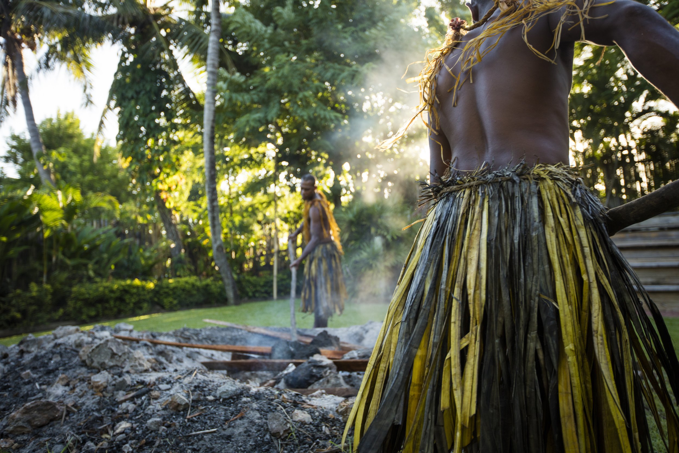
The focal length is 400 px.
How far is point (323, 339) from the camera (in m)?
4.023
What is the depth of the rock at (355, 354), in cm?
336.5
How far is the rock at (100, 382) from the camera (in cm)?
226.6
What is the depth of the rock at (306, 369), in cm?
270.3
